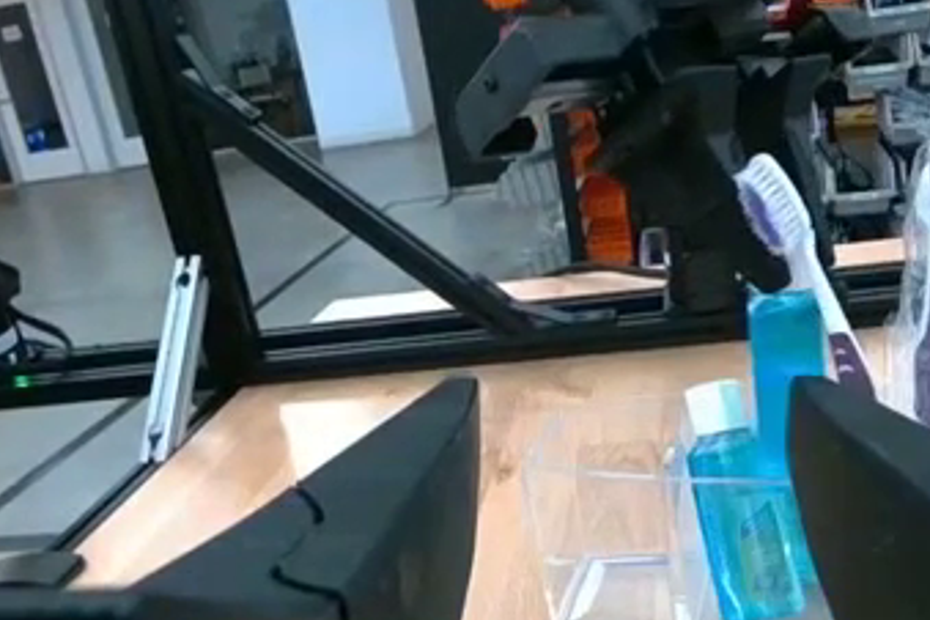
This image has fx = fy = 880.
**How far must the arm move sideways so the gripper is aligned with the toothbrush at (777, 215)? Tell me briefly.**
Close to 6.6 cm right.

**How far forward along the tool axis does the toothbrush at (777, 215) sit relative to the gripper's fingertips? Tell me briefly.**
Estimated 18.5 cm.

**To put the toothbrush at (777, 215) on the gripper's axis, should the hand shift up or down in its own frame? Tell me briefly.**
You'd move down.

